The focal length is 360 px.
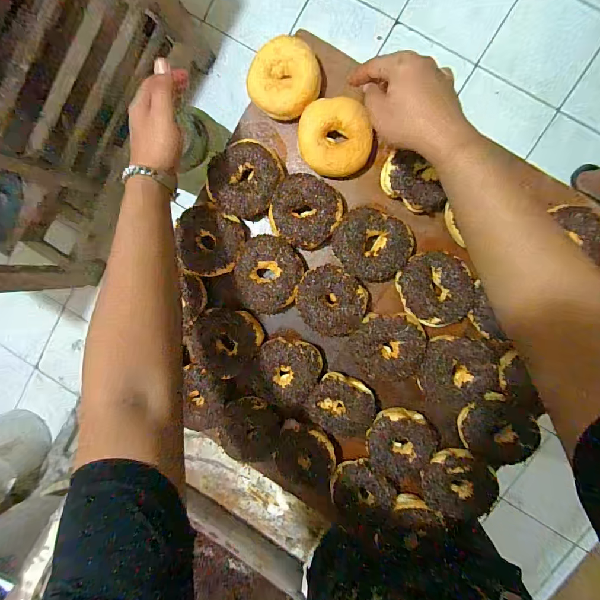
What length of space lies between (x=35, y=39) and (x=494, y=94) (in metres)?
1.35

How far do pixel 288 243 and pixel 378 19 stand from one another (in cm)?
119.3

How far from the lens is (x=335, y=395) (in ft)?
1.60

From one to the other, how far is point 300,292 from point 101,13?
3.222 feet

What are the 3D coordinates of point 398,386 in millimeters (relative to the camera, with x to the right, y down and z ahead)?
(136, 120, 494)

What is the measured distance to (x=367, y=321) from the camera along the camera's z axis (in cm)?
48.1

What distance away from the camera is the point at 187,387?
52.7 centimetres

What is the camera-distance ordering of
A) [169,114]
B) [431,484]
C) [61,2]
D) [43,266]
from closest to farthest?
[169,114] → [431,484] → [61,2] → [43,266]

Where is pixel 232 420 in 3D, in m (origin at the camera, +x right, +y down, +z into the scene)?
(-0.100, 0.179, 0.525)

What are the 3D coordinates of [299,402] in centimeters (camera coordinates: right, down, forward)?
(-0.1, 14.4, 49.8)

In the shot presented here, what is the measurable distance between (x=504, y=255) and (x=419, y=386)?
9.35 inches

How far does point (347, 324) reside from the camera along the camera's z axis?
0.48 meters

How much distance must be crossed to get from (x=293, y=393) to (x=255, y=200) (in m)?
0.27

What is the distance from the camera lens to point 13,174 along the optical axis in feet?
3.17

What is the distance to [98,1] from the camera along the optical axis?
89.1 cm

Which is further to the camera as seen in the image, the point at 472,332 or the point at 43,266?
the point at 43,266

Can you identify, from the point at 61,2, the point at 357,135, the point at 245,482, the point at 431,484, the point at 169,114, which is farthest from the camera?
the point at 61,2

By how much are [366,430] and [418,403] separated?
0.08 m

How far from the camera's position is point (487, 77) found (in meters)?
1.23

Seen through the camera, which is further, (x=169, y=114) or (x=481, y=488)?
(x=481, y=488)

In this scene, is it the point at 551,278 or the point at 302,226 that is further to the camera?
the point at 302,226

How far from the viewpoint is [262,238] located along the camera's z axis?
0.48 metres

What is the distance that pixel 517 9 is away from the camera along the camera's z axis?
1205mm
